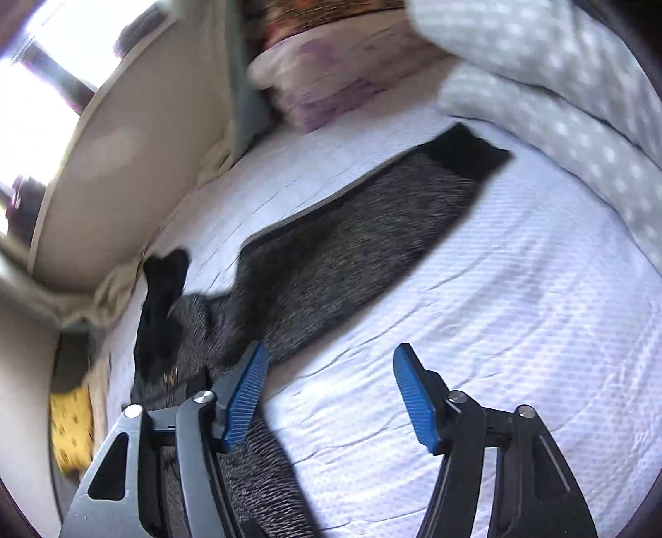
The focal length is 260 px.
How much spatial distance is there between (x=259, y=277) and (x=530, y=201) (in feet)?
0.965

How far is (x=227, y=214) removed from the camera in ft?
1.594

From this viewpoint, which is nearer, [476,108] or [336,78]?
[476,108]

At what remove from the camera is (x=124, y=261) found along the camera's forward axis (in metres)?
0.796

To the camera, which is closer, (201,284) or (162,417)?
(162,417)

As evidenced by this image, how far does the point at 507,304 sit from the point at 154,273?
1.978 ft

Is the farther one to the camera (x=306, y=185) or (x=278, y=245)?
(x=306, y=185)

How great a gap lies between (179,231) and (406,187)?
647 millimetres

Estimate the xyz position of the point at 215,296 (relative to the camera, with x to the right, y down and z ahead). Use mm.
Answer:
(-172, 21, 363)

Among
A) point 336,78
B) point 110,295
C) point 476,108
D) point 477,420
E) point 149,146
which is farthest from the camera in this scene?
point 110,295

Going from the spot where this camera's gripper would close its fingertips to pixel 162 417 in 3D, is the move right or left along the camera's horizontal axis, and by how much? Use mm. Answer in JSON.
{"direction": "left", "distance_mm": 58}

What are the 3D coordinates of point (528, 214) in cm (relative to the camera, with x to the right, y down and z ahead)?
(18.2, -6.2, 17.2)

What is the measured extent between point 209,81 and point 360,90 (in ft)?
1.668

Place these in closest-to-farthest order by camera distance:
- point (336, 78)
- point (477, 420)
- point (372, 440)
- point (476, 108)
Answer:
point (477, 420) < point (372, 440) < point (476, 108) < point (336, 78)

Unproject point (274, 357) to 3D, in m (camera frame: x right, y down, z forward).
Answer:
(-0.054, 0.074, 0.242)

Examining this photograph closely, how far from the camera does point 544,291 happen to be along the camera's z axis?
145mm

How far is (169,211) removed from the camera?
0.777 metres

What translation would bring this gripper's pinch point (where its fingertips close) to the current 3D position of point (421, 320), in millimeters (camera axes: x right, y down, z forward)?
(75, -6, 66)

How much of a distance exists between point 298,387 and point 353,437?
7.4cm

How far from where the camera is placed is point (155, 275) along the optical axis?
46.5cm

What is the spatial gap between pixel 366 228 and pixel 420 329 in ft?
0.396

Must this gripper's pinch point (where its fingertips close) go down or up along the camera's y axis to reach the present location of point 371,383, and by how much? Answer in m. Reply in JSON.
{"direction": "down", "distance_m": 0.046}

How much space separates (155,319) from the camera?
427mm

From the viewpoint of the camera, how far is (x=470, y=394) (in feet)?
0.486

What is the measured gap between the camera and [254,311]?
27.4 centimetres

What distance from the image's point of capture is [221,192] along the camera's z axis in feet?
1.868

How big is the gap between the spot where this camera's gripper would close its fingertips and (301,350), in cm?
12.2
